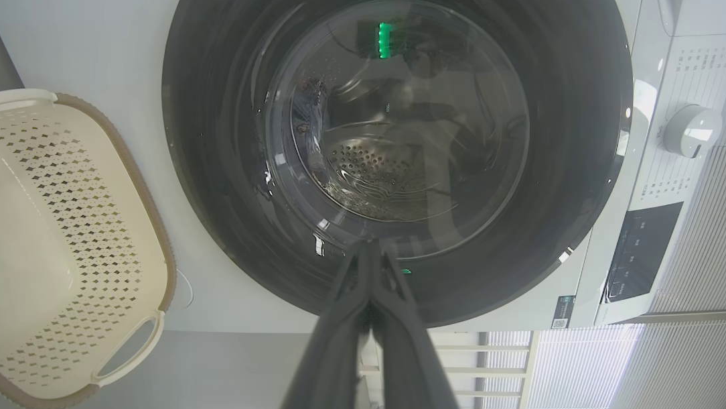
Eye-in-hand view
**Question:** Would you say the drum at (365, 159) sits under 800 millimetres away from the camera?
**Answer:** yes

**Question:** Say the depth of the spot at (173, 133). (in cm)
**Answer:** 36.7

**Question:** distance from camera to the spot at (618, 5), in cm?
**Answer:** 29.1

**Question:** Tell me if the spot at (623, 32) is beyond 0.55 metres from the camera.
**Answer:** no

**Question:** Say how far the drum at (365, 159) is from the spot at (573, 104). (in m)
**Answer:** 0.232

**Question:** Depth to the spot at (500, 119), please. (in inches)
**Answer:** 13.9

